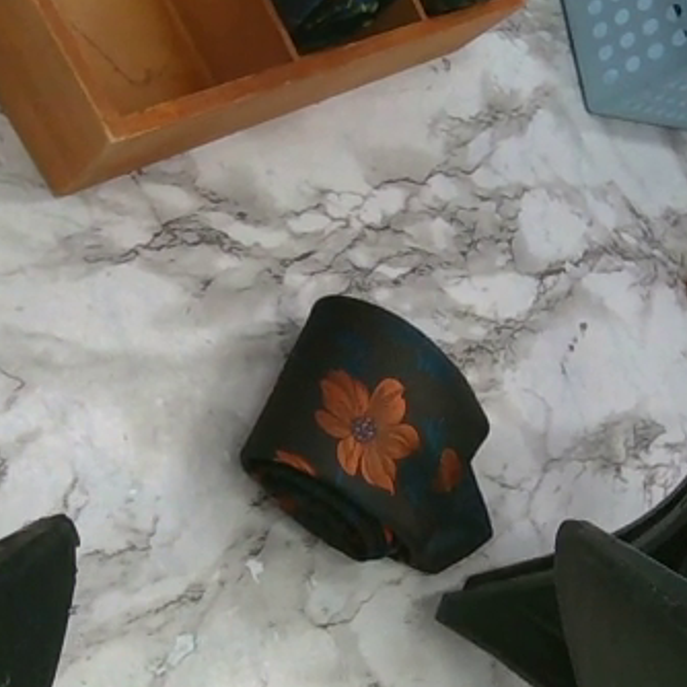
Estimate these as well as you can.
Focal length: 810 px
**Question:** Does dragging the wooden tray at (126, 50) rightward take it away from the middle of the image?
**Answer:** no

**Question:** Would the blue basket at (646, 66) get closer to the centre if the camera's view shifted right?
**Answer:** yes

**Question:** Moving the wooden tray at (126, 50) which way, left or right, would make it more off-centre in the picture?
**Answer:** left

